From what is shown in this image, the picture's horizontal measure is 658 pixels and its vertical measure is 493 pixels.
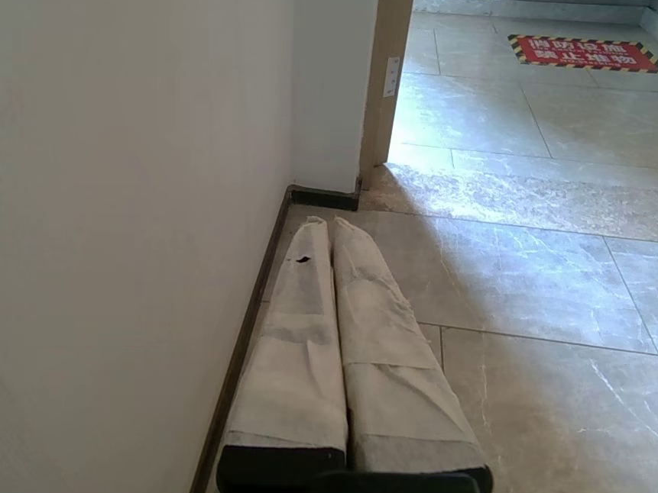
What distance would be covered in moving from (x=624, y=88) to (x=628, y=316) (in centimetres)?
135.5

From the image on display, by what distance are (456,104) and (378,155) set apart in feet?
1.96

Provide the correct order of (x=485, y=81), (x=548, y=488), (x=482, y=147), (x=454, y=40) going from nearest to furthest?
1. (x=548, y=488)
2. (x=482, y=147)
3. (x=485, y=81)
4. (x=454, y=40)

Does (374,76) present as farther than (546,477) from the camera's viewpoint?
Yes

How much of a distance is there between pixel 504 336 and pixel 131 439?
0.76 meters

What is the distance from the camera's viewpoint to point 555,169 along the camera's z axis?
4.989ft

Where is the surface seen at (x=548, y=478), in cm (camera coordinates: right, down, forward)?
(33.3, 35.7, 78.1)

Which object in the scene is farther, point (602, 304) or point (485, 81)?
point (485, 81)

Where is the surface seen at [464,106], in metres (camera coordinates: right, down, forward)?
(0.476, -0.501, 1.842)

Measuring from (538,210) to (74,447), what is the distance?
4.158 feet

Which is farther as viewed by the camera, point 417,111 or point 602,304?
point 417,111

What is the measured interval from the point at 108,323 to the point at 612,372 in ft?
3.01

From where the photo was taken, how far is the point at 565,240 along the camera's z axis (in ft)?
4.11

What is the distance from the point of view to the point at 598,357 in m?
0.98

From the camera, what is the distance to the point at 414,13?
2.69 m

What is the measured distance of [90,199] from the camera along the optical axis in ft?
1.06

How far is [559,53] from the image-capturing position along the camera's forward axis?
7.652 ft

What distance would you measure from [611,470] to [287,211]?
0.84 meters

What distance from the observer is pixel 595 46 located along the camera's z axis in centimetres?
244.2

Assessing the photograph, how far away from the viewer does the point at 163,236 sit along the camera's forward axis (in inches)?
18.37

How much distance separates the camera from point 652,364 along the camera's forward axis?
3.194 feet

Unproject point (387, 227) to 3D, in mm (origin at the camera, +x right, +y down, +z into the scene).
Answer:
(140, -48, 1248)

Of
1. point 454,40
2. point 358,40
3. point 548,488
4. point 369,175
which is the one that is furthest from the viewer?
point 454,40
